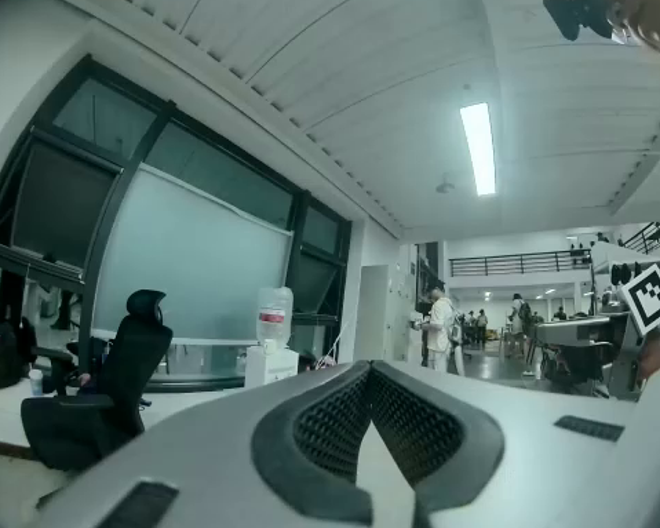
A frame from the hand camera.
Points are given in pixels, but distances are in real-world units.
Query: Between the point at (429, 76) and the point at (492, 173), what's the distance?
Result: 102.7 cm
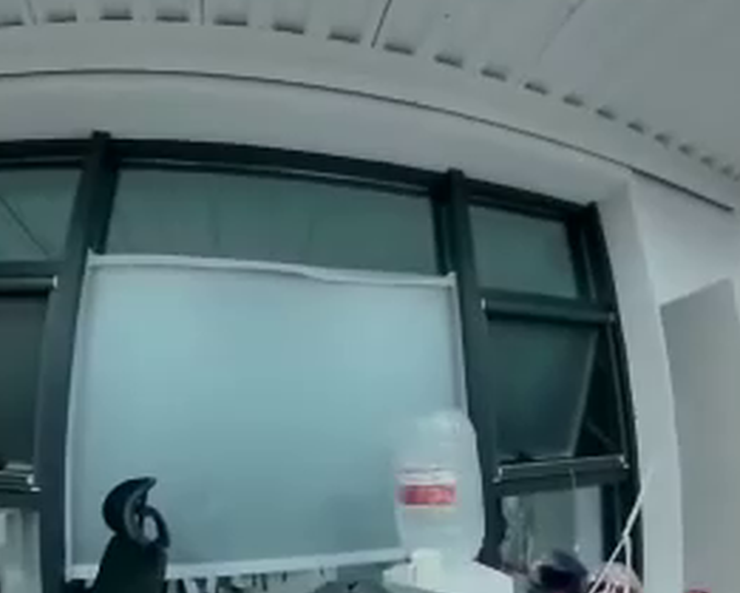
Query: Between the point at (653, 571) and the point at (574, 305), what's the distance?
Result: 139.8 cm
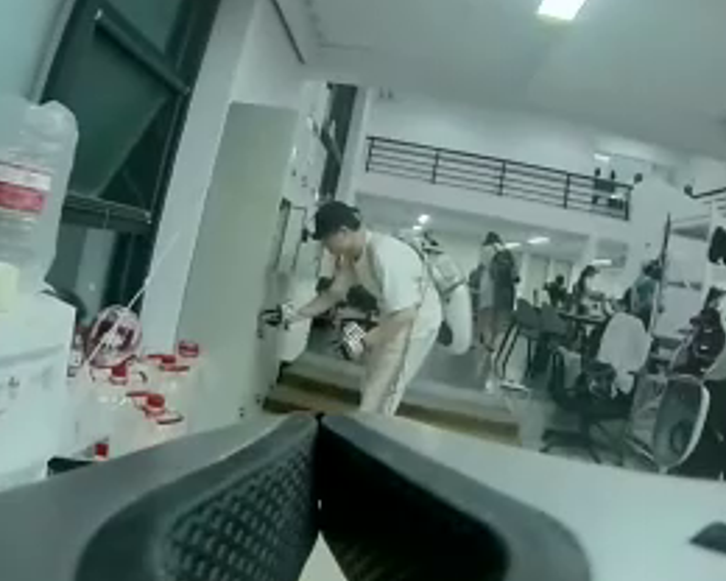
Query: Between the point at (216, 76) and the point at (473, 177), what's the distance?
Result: 403.0 cm
